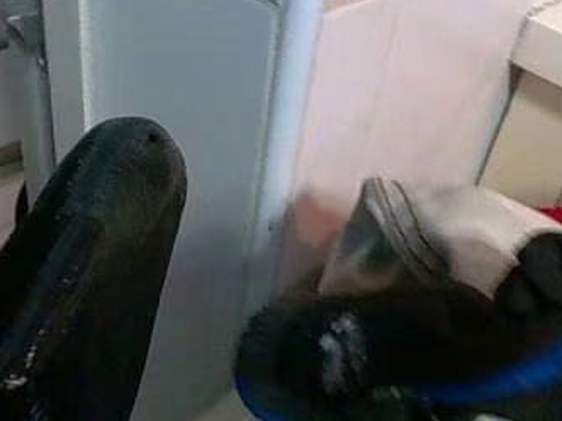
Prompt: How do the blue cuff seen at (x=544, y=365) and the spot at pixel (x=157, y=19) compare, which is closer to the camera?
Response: The blue cuff seen at (x=544, y=365) is closer to the camera.

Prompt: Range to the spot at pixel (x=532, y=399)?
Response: 0.14 m or so.

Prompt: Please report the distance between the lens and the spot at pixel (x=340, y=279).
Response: 0.22 m, roughly.

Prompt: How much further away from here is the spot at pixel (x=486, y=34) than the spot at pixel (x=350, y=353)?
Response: Estimated 0.22 m.

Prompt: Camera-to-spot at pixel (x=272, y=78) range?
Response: Somewhere near 0.27 m.

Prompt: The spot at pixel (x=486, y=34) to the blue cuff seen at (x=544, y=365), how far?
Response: Straight line: 0.28 m.

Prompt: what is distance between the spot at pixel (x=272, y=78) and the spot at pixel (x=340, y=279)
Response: Approximately 0.09 m.

